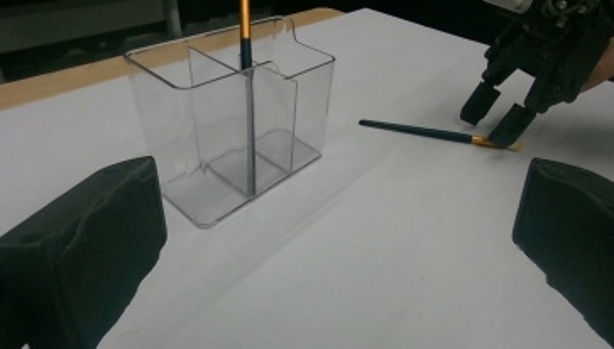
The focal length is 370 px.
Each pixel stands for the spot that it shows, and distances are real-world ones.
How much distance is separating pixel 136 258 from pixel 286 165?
20.8 cm

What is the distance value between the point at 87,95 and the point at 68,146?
8.7cm

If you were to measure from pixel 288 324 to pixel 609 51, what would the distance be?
327 millimetres

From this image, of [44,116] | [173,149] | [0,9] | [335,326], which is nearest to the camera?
[335,326]

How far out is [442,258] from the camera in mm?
241

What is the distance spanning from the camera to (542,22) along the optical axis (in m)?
0.289

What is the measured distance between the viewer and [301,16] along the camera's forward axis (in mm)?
687

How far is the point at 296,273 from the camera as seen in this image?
223mm

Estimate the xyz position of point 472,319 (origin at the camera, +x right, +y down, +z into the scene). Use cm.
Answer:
(9.6, 8.3, 20.6)

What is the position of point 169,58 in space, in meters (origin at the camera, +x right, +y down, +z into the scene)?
(-0.085, -0.072, 0.232)

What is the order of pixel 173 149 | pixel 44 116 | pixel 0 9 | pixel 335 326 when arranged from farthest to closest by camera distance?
pixel 0 9 → pixel 44 116 → pixel 173 149 → pixel 335 326

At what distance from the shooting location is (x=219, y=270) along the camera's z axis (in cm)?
22.1

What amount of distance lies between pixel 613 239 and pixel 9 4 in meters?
1.835

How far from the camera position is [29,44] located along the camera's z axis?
1.435m

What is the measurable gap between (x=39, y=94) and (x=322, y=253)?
0.364m

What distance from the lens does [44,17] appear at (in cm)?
142.5

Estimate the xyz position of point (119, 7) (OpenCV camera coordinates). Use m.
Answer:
(-0.796, -0.707, 1.588)

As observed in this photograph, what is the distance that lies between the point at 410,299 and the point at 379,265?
0.028 metres

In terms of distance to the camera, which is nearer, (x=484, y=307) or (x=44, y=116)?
(x=484, y=307)

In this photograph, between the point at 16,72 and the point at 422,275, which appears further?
the point at 16,72

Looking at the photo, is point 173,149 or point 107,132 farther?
point 107,132

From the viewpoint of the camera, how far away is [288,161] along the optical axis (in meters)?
0.281

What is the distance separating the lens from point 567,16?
28.0 cm
